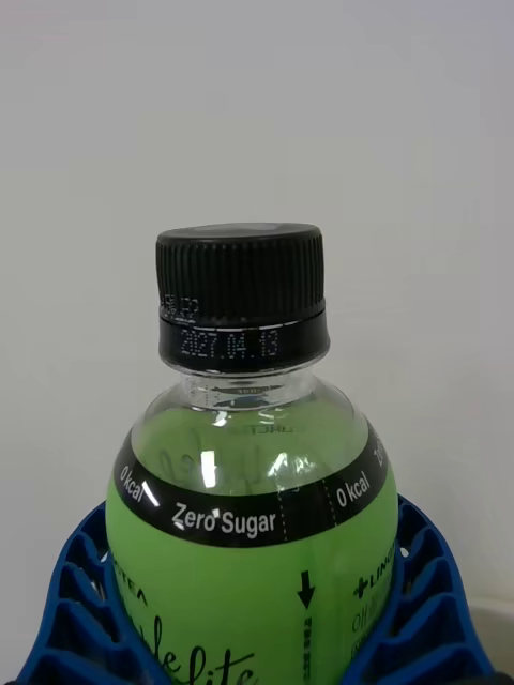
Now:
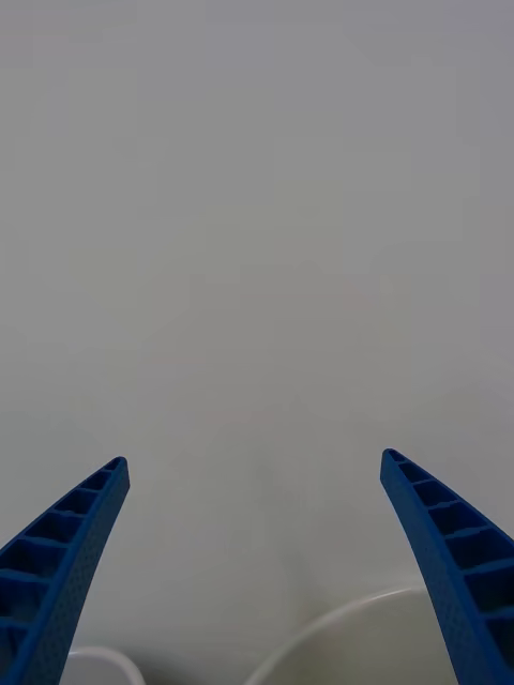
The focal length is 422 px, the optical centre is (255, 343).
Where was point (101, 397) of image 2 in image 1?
[88, 442]
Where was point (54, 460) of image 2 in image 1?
[47, 505]
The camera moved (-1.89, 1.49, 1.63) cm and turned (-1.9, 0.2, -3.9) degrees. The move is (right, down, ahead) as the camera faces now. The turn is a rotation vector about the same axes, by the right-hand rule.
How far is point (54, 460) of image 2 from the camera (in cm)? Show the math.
Match in image 1: (47, 505)
Lens distortion: small
Without the rotation = (47, 505) rotated by (1.9, -0.2, 3.9) degrees = (38, 475)
Disparity in x = 38 - 54 = -16 px
Pixels from centre = 38 - 255 = -217 px
Depth = (focal length * move right - pixels from centre * move ahead) / disparity = (422 * (-1.89) - (-217) * 1.63) / (-16) = (-797.58 - (-353.71)) / (-16) = -443.87 / (-16) = 27.7 cm
